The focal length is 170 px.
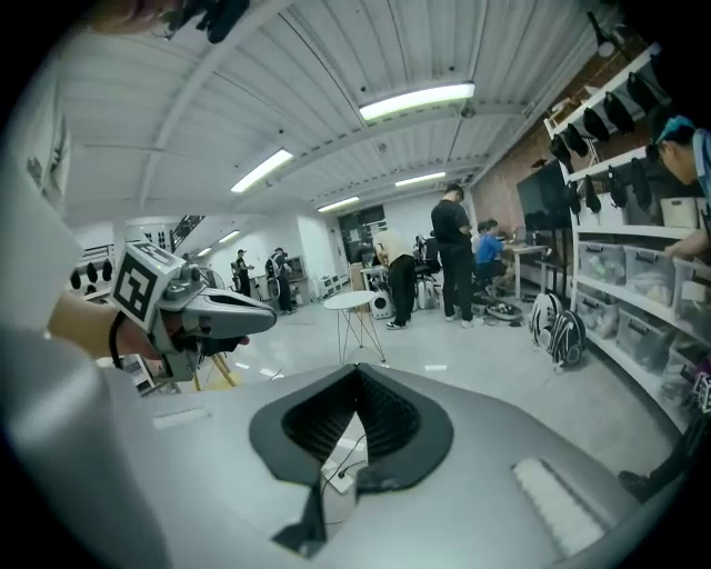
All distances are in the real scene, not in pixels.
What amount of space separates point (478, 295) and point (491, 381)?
1.692m

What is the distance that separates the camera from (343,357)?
1.785 m

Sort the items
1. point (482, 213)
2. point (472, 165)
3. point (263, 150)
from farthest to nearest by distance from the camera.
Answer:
1. point (482, 213)
2. point (472, 165)
3. point (263, 150)

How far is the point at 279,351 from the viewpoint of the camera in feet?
6.980

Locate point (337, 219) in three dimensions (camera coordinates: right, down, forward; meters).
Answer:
(-0.646, -2.041, 5.233)

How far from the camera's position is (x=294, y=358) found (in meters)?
1.914

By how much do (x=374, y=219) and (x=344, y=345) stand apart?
161.09 inches

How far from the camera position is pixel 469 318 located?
1755mm

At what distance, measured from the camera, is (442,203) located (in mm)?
1654

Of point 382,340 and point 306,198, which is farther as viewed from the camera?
point 306,198

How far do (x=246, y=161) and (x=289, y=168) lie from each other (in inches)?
30.03

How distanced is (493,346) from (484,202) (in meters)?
4.156

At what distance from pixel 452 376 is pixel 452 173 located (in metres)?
5.070

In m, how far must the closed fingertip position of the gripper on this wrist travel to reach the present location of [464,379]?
1.496

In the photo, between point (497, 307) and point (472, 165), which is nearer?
point (497, 307)

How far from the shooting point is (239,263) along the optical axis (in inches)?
167.31

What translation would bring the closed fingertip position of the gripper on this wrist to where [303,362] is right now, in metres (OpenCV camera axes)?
(-0.616, 0.894, 1.693)

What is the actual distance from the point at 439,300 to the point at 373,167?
3225 millimetres

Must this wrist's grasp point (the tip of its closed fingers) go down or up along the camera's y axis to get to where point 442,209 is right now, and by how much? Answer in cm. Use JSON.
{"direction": "up", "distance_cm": 85.1}

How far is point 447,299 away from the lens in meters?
2.025

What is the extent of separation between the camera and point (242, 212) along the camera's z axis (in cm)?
362.6

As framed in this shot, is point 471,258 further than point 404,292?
No

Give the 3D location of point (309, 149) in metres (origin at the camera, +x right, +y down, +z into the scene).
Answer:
(-0.786, -2.192, 2.283)

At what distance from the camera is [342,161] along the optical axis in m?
2.962

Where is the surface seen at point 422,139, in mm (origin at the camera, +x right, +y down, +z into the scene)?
(1205, -2621, 2402)

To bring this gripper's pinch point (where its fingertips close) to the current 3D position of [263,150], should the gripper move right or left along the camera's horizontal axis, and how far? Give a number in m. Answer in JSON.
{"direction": "left", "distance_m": 1.414}

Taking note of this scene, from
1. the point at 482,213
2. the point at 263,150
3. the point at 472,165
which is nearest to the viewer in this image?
the point at 263,150
